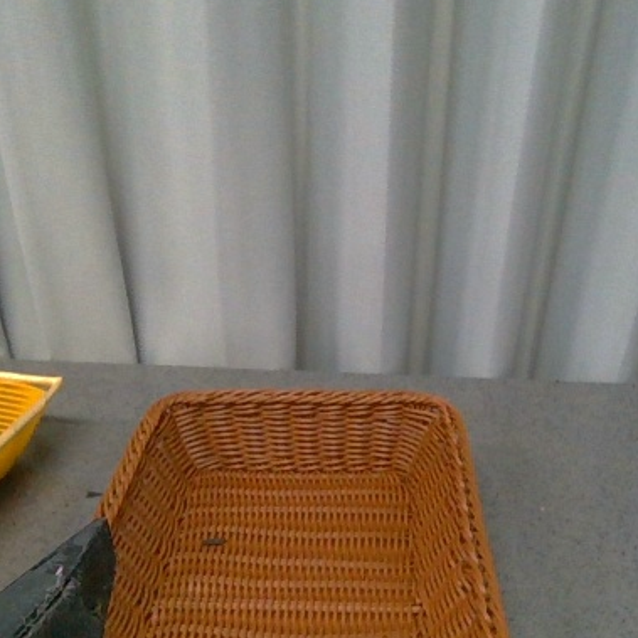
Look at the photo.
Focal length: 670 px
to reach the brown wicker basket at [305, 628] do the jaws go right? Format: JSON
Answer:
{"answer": false}
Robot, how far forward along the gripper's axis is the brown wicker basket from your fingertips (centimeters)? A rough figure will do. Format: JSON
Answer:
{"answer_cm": 20}
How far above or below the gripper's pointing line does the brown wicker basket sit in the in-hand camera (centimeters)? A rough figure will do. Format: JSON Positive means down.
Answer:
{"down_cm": 26}
